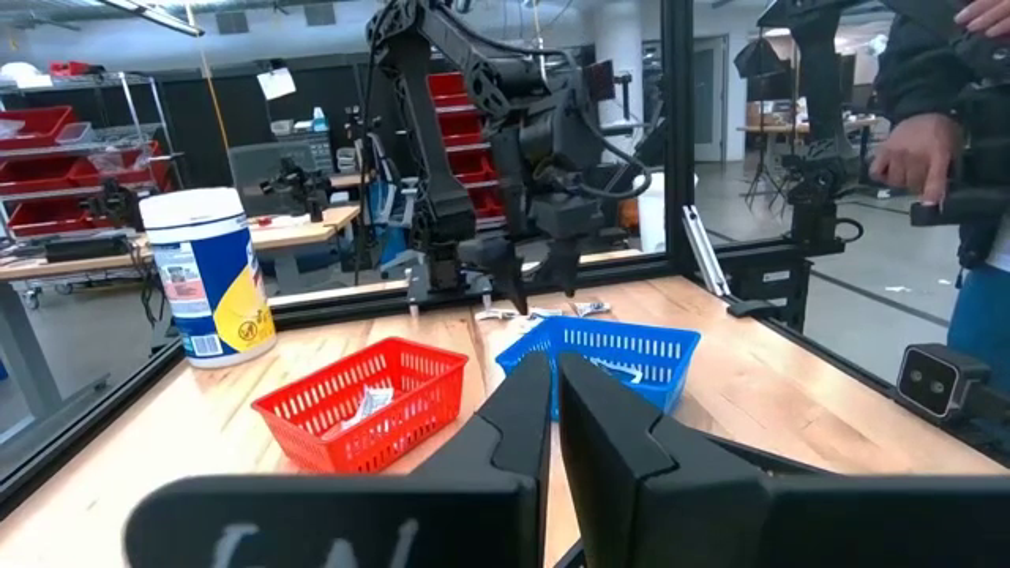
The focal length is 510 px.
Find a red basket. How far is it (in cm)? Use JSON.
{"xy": [303, 409], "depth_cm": 43.8}
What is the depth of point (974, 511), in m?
0.035
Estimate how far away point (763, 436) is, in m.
0.396
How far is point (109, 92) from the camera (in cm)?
353.8
